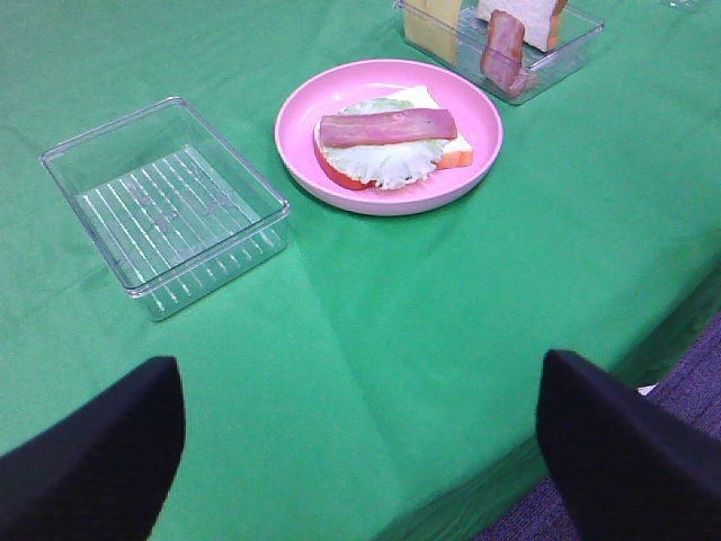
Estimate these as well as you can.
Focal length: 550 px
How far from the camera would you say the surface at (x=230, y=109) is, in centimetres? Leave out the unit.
58.8
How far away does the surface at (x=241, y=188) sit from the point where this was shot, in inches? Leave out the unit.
19.5
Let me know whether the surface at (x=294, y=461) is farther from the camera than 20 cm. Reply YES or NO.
YES
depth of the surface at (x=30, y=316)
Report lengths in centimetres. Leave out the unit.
42.6
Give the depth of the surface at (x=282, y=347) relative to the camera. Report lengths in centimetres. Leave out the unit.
40.5
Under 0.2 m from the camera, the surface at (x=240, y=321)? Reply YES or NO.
NO
